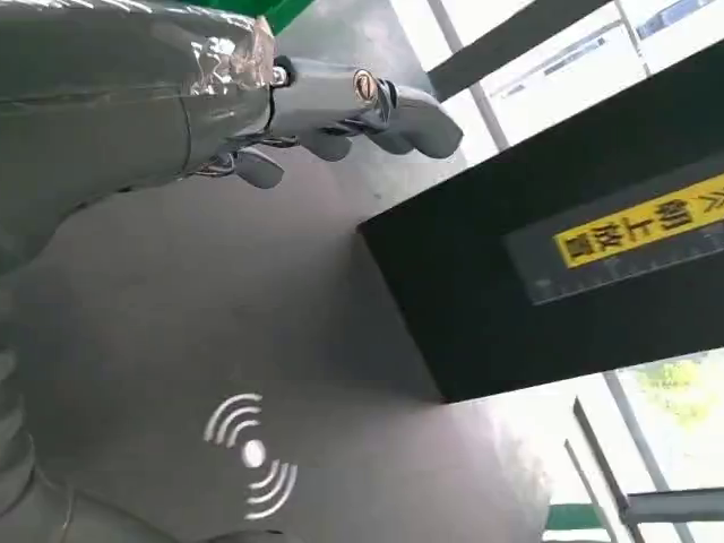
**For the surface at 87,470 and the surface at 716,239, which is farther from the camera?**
surface at 716,239

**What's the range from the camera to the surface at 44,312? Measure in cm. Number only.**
16.2

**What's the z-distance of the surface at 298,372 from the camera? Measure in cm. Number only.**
24.8

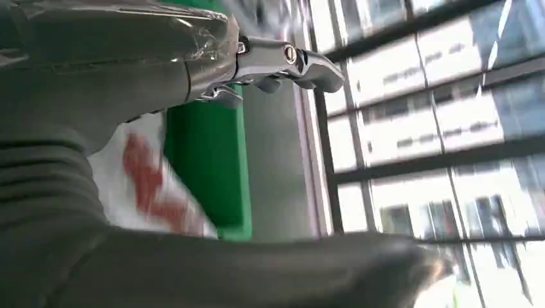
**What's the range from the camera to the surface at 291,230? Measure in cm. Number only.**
57.3

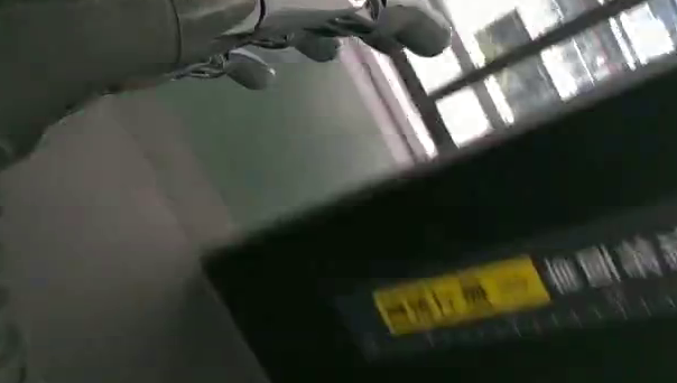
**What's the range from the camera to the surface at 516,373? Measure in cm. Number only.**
24.8

